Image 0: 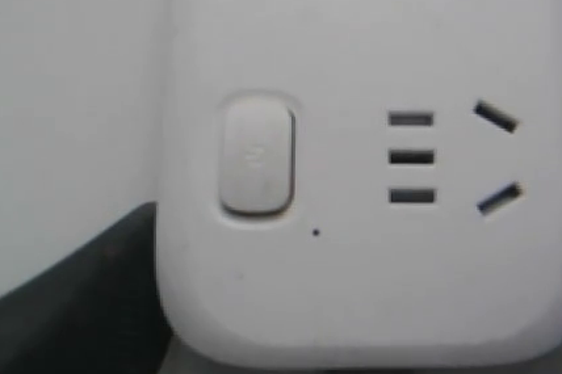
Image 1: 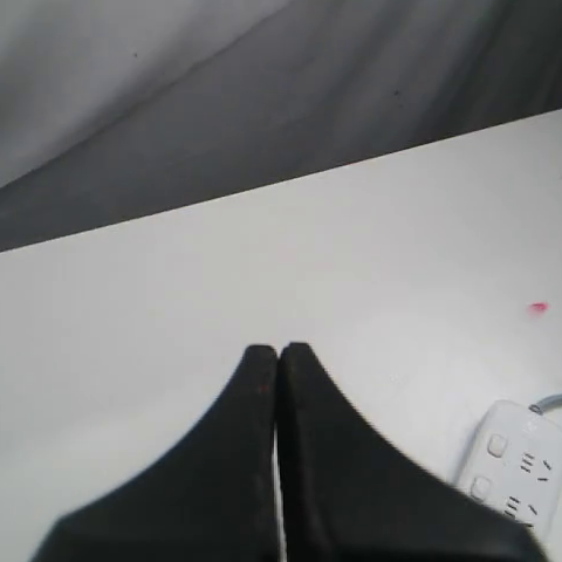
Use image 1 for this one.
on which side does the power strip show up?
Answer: right
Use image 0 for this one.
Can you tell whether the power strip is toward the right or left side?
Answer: right
